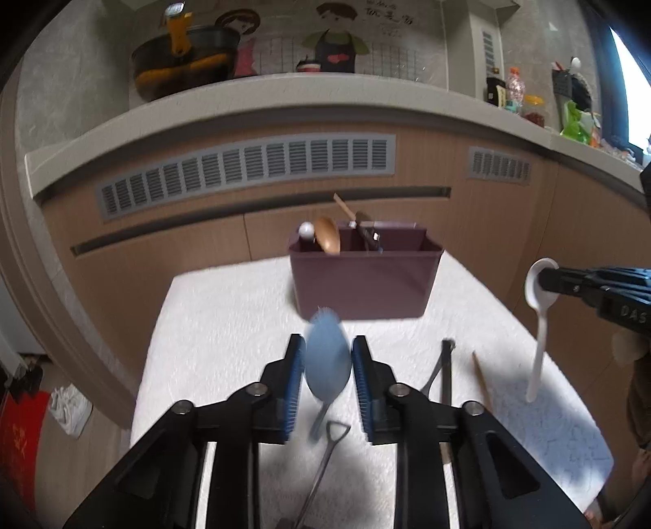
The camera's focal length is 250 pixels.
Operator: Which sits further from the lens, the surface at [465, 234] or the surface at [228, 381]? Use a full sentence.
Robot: Given the surface at [228, 381] and the surface at [465, 234], the farther one from the lens is the surface at [465, 234].
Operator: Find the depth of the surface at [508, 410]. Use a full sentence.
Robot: The estimated depth of the surface at [508, 410] from the camera is 194mm.
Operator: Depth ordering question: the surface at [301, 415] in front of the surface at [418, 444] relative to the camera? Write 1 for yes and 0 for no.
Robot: 0
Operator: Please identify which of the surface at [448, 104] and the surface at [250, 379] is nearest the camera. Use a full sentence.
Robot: Of the surface at [448, 104] and the surface at [250, 379], the shallower in depth is the surface at [250, 379].
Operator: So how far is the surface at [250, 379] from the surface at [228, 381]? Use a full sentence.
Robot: Taking depth into account, the surface at [250, 379] and the surface at [228, 381] are 26mm apart.
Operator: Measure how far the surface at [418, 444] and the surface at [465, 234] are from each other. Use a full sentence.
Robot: Measured point to point, the surface at [418, 444] and the surface at [465, 234] are 627mm apart.
